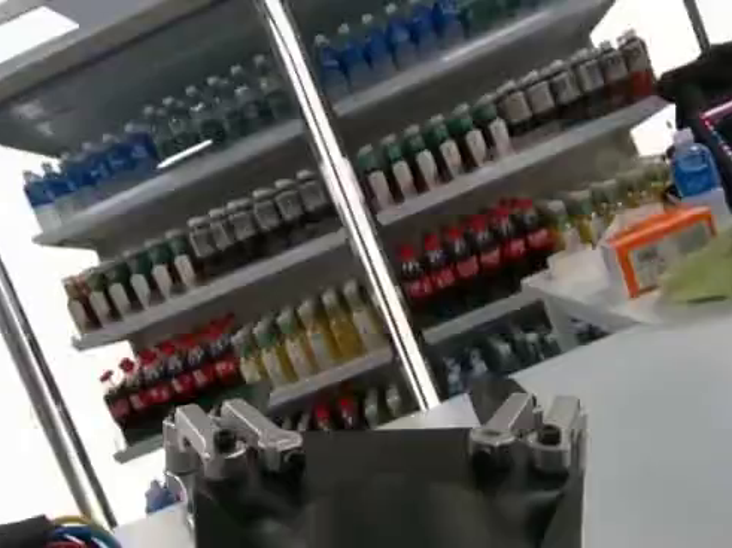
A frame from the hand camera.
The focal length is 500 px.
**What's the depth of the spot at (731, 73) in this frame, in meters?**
1.12 m

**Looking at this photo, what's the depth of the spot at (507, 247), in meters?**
1.38 m

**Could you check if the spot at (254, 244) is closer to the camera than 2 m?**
yep

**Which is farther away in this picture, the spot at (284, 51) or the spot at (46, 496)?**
the spot at (46, 496)

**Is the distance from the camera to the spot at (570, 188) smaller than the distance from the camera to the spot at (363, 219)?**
nope

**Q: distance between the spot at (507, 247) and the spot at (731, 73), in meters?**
0.63 m

